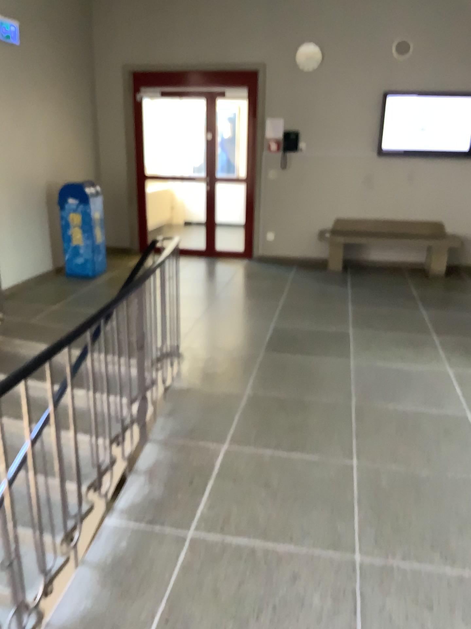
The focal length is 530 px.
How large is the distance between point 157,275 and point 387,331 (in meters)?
2.11

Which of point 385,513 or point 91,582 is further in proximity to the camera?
point 385,513

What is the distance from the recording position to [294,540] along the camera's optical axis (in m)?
2.20

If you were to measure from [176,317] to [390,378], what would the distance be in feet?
5.17

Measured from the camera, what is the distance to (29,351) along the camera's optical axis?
4.17 meters

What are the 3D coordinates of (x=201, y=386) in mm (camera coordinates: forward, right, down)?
(3623, -228, 534)

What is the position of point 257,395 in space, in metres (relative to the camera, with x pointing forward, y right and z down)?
(3.47, 0.15, 0.58)

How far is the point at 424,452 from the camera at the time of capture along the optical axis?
2.83 meters

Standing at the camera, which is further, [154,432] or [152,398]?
[152,398]

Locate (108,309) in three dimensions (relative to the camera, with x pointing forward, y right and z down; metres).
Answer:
(2.37, -0.57, 0.01)

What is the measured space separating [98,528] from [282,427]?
47.7 inches

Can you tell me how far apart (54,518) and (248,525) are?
54.1 inches

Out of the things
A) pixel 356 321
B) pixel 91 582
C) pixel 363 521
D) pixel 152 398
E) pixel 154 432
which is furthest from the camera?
pixel 356 321

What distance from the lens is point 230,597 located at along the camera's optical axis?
1929mm

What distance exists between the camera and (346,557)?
2.11 m

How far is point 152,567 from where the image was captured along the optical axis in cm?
205

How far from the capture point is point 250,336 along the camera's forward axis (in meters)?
4.45

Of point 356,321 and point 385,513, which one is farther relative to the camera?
point 356,321

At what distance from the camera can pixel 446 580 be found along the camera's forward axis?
2.02m

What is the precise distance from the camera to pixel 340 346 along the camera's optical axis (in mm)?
4258

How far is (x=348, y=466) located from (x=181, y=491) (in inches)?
33.8

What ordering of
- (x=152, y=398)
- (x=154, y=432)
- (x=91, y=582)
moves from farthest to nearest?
1. (x=152, y=398)
2. (x=154, y=432)
3. (x=91, y=582)

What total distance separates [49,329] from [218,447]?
7.38 feet
